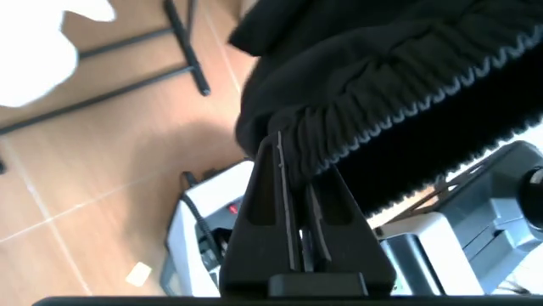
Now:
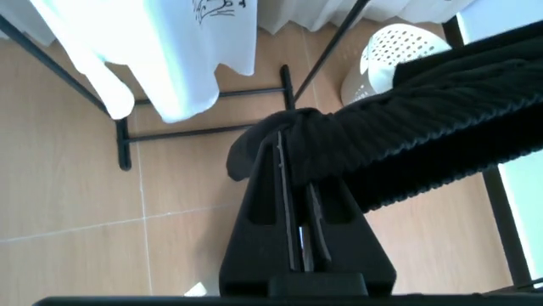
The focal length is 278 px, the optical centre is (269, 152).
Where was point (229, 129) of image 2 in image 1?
[121, 92]
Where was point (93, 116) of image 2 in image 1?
out of view
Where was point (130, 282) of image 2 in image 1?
[58, 290]
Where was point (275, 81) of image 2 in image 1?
[161, 20]
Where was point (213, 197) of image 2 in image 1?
[126, 173]
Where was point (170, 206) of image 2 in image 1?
[77, 196]
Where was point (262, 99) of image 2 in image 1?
[150, 45]
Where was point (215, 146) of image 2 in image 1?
[110, 116]
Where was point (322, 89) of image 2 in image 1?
[219, 19]
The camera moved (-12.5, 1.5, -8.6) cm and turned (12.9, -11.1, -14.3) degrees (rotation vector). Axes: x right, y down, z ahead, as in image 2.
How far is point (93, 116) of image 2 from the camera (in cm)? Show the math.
Same point in image 1: out of view, so can't triangulate
Depth ≈ 115.5 cm
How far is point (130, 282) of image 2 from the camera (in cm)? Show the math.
Same point in image 1: (58, 290)
Lens distortion: small
Corrected for the turn = (58, 290) rotated by (-12.9, 11.1, 14.3) degrees = (81, 300)
Disparity in x = 81 - 130 = -49 px
Pixels from centre = 81 - 269 = -188 px
Depth = (focal length * move right - pixels from centre * move ahead) / disparity = (278 * (-12.5) - (-188) * (-8.6)) / (-49) = (-3475 - 1616.8) / (-49) = -5091.8 / (-49) = 103.9 cm
